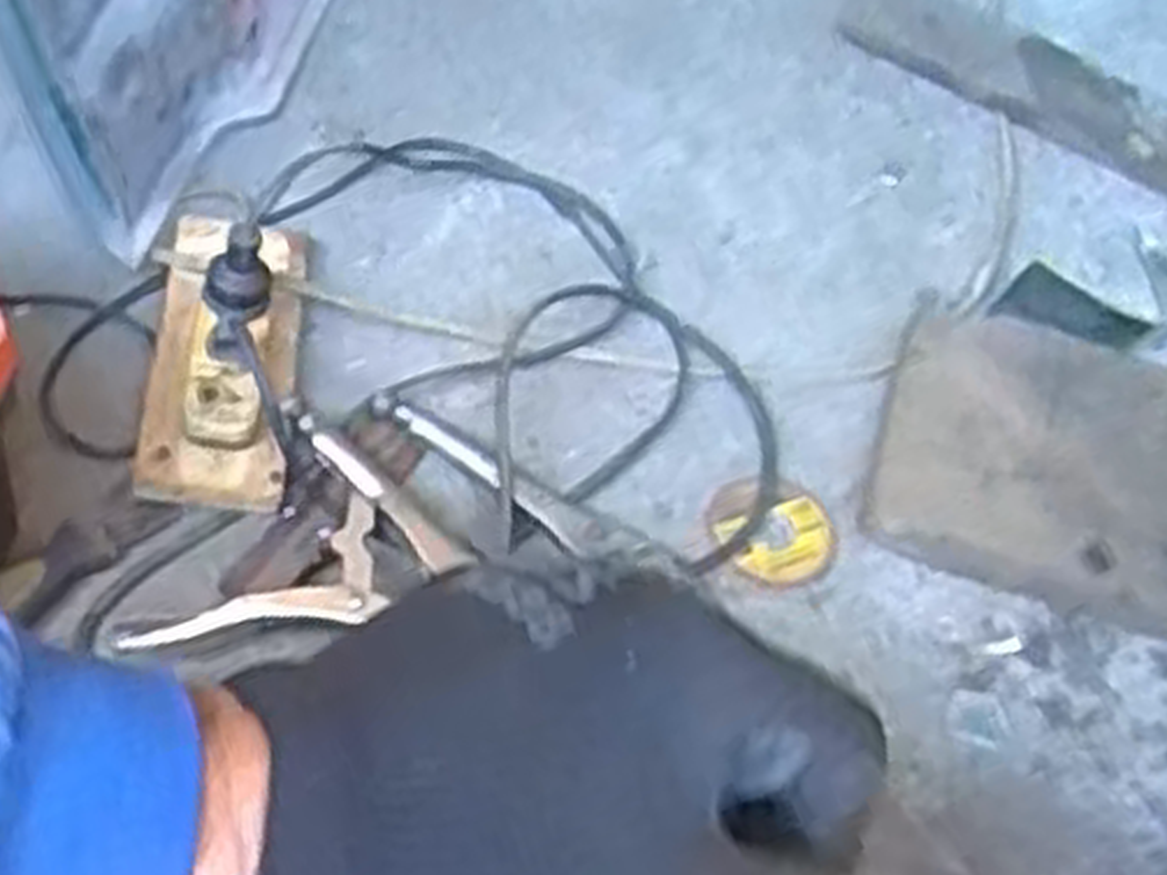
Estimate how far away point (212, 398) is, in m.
0.880
